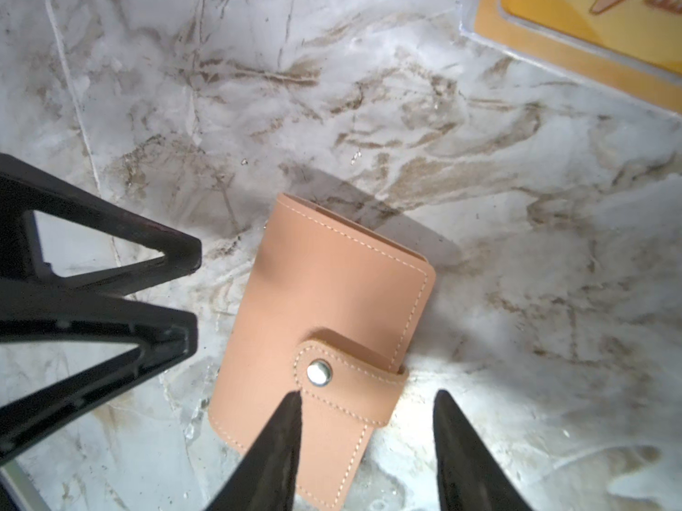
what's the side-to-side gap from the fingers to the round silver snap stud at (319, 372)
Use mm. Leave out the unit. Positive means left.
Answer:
19
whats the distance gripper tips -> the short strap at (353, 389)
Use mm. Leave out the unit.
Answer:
22
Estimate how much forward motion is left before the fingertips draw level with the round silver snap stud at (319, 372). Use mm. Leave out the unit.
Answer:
21
